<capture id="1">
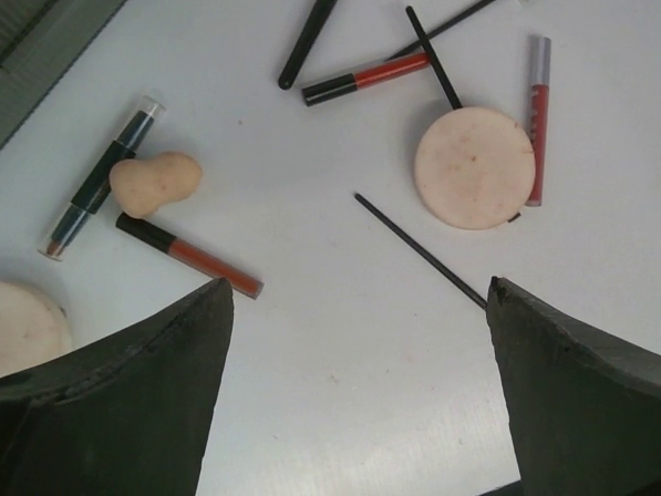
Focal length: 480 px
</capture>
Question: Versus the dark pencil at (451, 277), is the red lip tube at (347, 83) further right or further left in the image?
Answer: left

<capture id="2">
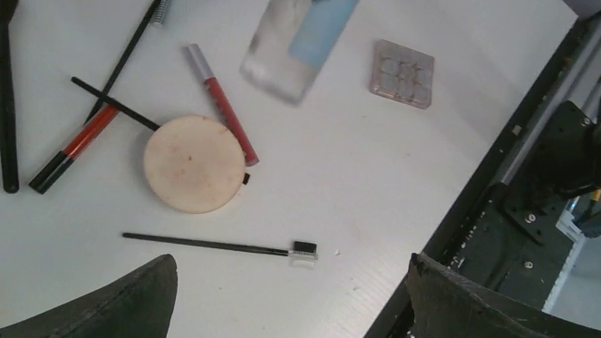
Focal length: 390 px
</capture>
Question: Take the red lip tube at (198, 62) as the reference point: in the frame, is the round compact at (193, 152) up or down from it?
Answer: down

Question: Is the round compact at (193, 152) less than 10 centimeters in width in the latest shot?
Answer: yes

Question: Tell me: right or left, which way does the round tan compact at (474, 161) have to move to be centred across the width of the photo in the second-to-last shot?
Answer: left

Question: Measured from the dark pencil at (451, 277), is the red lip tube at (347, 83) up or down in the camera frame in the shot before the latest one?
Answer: up

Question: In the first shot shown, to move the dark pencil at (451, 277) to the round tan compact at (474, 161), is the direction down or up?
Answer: up

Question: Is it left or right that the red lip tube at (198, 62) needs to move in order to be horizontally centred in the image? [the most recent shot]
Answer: right

